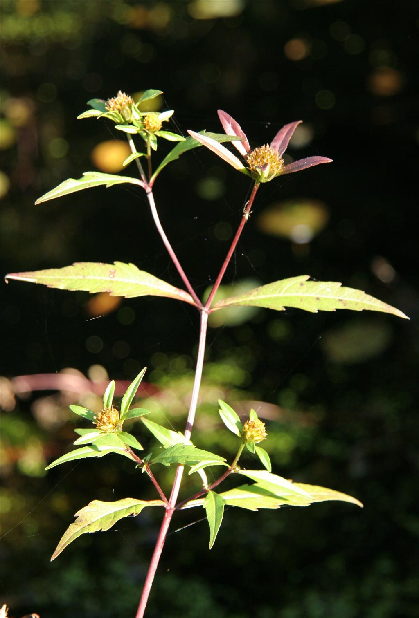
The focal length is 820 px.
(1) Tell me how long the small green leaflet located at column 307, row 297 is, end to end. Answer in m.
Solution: 0.064 m
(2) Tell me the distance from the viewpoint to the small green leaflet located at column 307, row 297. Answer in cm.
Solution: 27.9 cm
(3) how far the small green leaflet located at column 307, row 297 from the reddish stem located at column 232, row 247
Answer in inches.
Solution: 1.2 in
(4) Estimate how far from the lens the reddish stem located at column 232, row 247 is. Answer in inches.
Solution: 10.7 in
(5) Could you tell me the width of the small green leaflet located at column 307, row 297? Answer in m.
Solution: 0.012 m
